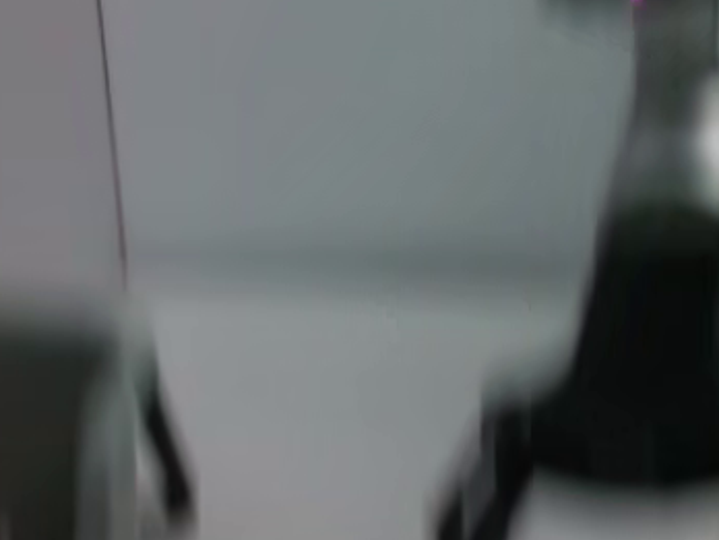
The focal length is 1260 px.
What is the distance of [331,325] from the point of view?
0.765m

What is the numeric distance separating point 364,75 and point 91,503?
599 millimetres

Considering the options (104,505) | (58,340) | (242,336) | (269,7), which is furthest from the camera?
(269,7)

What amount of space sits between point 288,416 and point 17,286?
0.243 m

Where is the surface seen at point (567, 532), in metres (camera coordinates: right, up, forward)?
(0.092, -0.116, 0.564)

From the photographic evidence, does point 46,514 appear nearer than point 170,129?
Yes

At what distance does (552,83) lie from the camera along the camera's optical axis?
2.807 ft

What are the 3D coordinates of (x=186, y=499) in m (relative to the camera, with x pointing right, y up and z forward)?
(-0.079, -0.105, 0.585)

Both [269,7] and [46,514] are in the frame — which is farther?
[269,7]

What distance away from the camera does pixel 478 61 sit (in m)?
0.854

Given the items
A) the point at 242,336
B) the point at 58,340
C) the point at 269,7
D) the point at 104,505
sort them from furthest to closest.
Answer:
the point at 269,7 → the point at 242,336 → the point at 58,340 → the point at 104,505

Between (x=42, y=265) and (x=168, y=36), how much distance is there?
7.04 inches

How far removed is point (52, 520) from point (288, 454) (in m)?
0.240

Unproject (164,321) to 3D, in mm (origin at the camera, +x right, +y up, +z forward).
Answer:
(-120, -32, 780)

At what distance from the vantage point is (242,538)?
0.570 metres

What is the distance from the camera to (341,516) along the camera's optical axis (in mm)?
582

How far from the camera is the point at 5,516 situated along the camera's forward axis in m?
0.406

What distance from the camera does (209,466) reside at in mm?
626

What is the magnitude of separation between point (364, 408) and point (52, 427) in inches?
11.69

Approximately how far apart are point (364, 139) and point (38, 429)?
522 millimetres

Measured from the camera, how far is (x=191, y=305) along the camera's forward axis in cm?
80.0

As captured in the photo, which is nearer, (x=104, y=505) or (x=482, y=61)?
(x=104, y=505)

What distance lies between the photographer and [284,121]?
0.885 m
